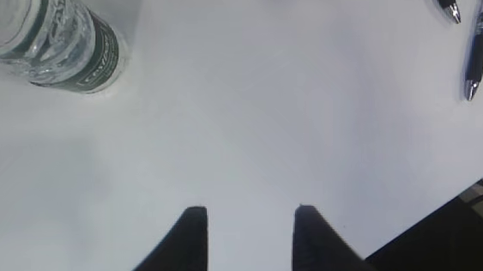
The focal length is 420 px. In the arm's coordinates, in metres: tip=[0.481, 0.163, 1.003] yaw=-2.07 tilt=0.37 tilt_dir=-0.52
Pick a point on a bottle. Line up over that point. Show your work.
Bottle: pixel (45, 40)
Where the gripper would land: (244, 163)
Offset right in the image ≈ -0.107 m
Offset up in the image ≈ 0.076 m
Image right, in the arm's axes = (cos(yaw), sin(yaw)) = (cos(-2.07), sin(-2.07)) = (-0.479, -0.878)
Image up, in the arm's axes = (-sin(yaw), cos(yaw)) = (0.878, -0.479)
Move = offset right * image right + offset up * image up = -0.107 * (-0.479, -0.878) + 0.076 * (0.878, -0.479) = (0.118, 0.058) m
Goal = tip + move = (0.481, 0.163) + (0.118, 0.058) = (0.599, 0.221) m
Distance to move = sqrt(0.118^2 + 0.058^2) = 0.131 m
Lined up before the move (within 0.02 m)? 0.131 >= 0.02, so no
